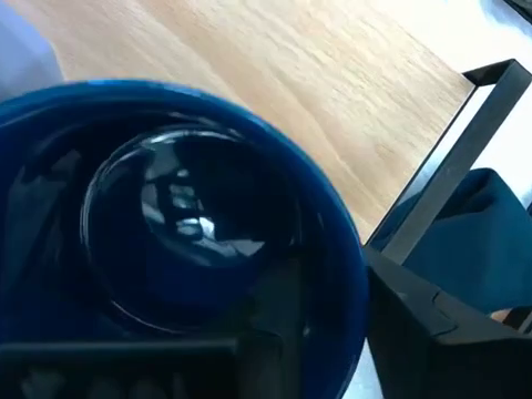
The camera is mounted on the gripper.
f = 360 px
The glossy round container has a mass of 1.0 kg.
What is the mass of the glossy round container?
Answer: The glossy round container has a mass of 1.0 kg.
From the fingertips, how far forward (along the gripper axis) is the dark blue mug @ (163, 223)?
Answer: That'd be 0.8 inches.
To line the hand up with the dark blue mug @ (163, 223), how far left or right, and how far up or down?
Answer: 2.4 inches left and 0.1 inches up.
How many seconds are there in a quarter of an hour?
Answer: There are 900 seconds in a quarter of an hour.
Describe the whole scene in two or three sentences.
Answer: A glossy dark blue round container, seen from above, fills much of the left side of the view, with dark gripper parts along the bottom. Behind it is a light wood-grain surface, with a dark metal frame and some dark teal-blue fabric on the right. A pale object is partly visible at the upper left.
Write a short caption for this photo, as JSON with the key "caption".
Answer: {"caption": "Looking down into a glossy dark blue container near a wood-grain surface"}
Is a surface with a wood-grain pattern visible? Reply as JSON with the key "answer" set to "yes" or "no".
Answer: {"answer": "yes"}
